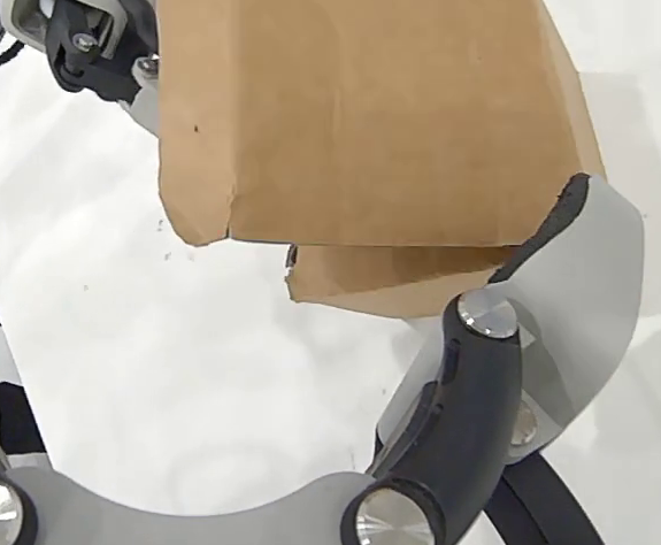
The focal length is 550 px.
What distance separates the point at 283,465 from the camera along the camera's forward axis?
0.851 feet

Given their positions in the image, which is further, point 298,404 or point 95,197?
point 95,197

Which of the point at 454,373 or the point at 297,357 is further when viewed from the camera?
the point at 297,357

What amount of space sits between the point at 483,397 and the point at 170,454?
250mm

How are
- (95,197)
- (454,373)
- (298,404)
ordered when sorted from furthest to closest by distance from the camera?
(95,197) → (298,404) → (454,373)

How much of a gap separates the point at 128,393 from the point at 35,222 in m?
0.173

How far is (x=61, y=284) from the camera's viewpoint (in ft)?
1.202

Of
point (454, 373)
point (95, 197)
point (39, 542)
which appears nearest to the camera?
point (39, 542)

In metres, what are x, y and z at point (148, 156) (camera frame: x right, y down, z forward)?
(-0.119, -0.069, 0.338)

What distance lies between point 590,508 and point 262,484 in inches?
5.03

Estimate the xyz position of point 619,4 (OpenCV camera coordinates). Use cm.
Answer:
(10.6, -9.6, 20.9)

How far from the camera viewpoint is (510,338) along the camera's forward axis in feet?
0.284

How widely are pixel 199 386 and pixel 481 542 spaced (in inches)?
5.55

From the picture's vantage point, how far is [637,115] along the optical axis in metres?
0.204

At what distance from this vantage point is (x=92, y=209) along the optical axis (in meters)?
0.362

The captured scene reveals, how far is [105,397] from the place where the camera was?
326 mm

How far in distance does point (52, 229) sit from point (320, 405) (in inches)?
9.88

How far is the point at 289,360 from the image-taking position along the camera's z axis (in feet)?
0.871

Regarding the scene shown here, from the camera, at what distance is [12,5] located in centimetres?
17.7

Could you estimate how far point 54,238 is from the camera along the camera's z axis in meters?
0.380

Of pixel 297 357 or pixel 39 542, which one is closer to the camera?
pixel 39 542

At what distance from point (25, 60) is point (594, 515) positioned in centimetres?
51.8

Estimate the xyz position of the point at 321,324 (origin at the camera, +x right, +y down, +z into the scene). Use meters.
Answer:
(-0.008, 0.024, 0.259)
